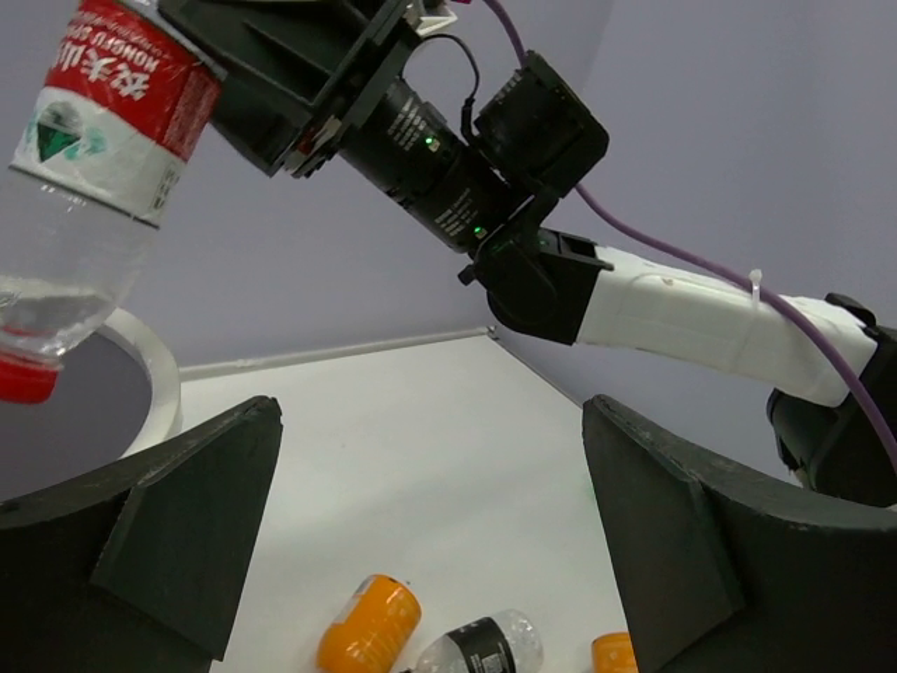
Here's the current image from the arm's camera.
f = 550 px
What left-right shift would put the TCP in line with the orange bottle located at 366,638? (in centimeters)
6.4 cm to the left
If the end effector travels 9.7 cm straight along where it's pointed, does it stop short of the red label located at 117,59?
yes
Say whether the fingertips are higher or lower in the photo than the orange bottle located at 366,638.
higher
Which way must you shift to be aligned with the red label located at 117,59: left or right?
left
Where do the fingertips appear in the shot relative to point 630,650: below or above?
above
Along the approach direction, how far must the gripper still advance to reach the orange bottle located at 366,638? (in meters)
0.011 m
